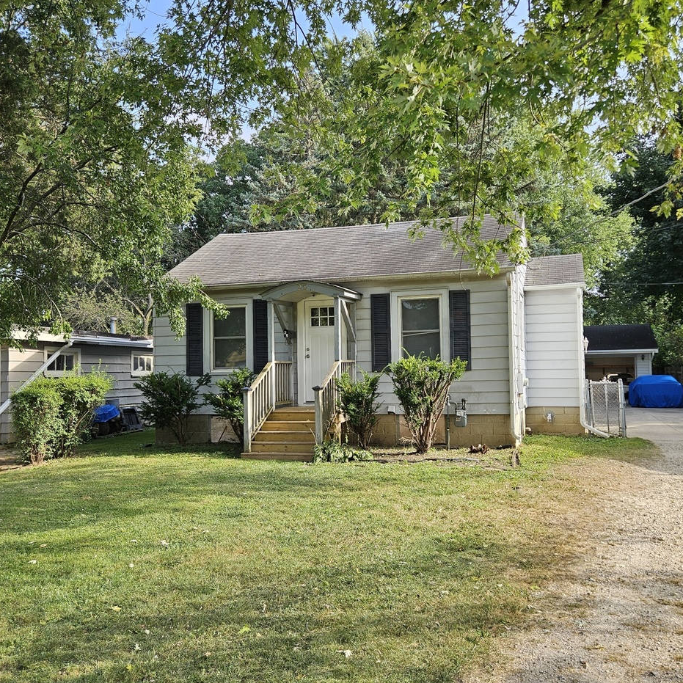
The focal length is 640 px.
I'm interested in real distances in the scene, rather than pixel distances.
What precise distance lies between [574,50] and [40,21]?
736 cm

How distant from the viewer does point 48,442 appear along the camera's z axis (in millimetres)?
11930

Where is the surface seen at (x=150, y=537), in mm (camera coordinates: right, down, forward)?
(-1835, 1883, 6214)

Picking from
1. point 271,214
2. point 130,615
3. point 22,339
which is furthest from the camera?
point 22,339

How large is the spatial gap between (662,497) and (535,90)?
240 inches

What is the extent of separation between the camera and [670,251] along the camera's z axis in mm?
25974

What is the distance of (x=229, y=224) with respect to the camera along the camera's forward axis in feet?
88.3

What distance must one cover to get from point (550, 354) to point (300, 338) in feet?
18.5

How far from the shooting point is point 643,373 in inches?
1166

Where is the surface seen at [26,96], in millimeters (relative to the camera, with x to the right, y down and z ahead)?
(-4636, -3614, 9359)

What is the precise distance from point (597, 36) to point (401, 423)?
29.8 ft

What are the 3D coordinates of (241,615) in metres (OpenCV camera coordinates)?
(-0.65, 1.79, 4.22)

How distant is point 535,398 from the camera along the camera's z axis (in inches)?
571

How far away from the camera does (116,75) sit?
21.9ft

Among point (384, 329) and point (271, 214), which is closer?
point (271, 214)

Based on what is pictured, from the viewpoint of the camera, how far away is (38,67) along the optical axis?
9133mm

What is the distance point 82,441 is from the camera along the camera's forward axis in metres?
13.2

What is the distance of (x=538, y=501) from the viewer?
766 cm

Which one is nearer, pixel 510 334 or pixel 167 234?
pixel 167 234

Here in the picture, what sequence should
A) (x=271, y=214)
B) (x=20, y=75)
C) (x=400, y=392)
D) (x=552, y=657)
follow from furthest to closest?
(x=400, y=392) → (x=20, y=75) → (x=271, y=214) → (x=552, y=657)

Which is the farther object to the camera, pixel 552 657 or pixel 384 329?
pixel 384 329

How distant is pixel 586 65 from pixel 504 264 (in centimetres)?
709

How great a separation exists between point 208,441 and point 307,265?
436 centimetres
